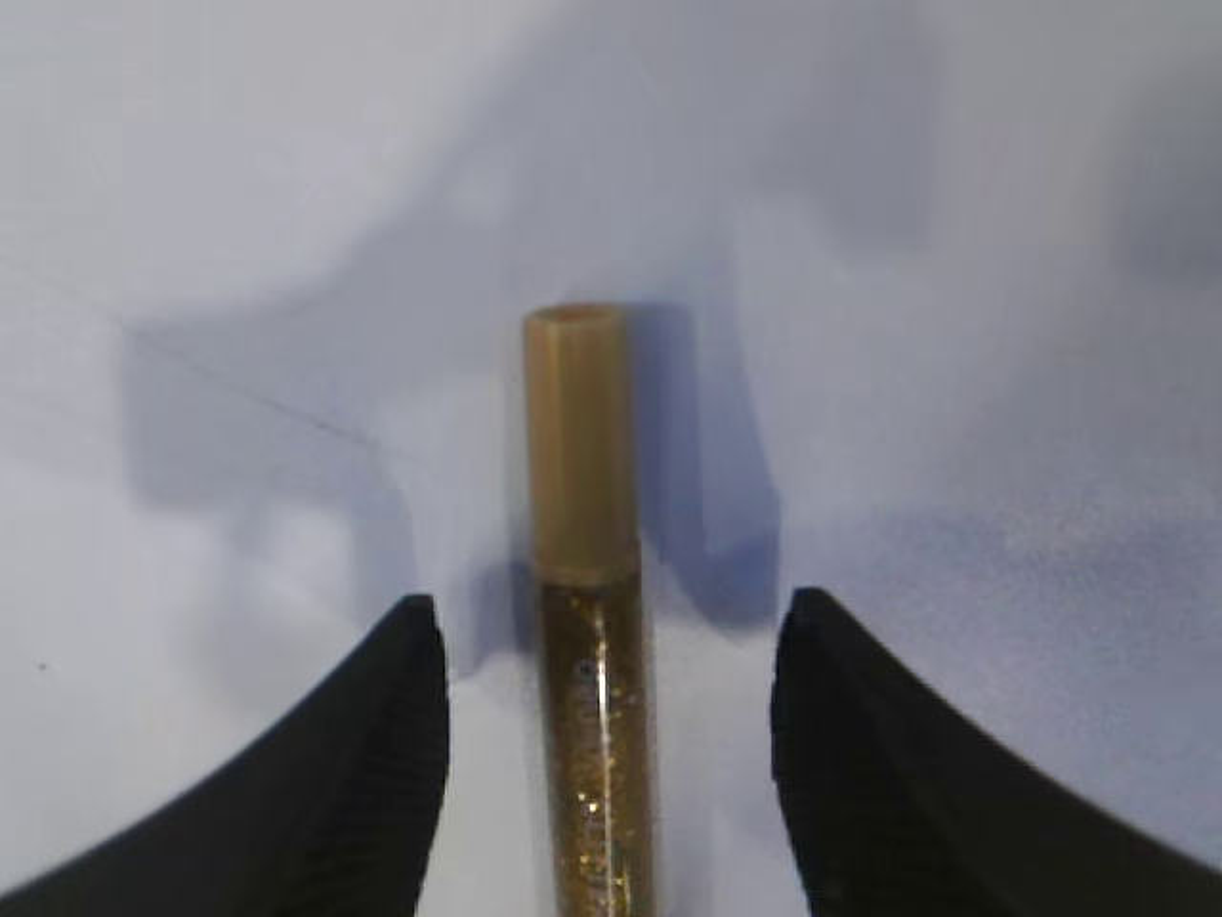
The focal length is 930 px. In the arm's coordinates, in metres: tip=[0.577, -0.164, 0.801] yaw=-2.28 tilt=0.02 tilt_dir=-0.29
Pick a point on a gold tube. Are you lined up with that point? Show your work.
Gold tube: at (594, 652)
Spot straight below the gripper: (606, 619)
Error right in the picture ~ -0.002 m
Error up in the picture ~ -0.001 m
Picture right, in the arm's axes = (cos(yaw), sin(yaw)) = (cos(-2.28), sin(-2.28)) = (-0.651, -0.759)
Picture up, in the arm's axes = (-sin(yaw), cos(yaw)) = (0.759, -0.651)
Move = error right * picture right + error up * picture up = -0.002 * (-0.651, -0.759) + (-0.001) * (0.759, -0.651) = (0.001, 0.002) m
New position = tip + move = (0.577, -0.164) + (0.001, 0.002) = (0.578, -0.162) m
Distance to move = sqrt(0.001**2 + 0.002**2) = 0.002 m
Lined up (within 0.02 m)? 0.002 < 0.02, so yes
